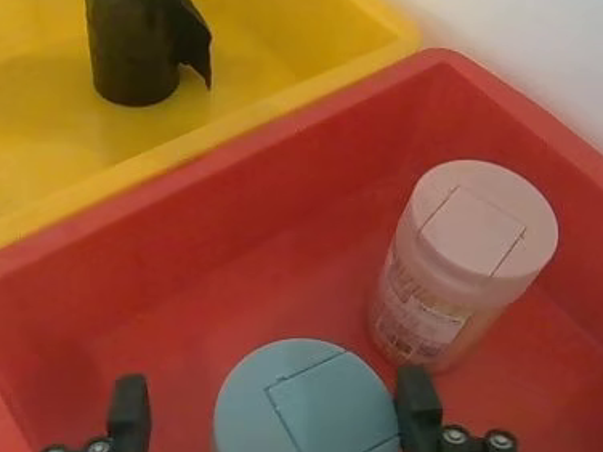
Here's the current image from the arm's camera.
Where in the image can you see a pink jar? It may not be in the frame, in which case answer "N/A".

(461, 268)

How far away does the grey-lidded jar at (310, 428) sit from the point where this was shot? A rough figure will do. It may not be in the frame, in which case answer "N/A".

Roughly 6in.

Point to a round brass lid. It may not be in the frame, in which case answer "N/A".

N/A

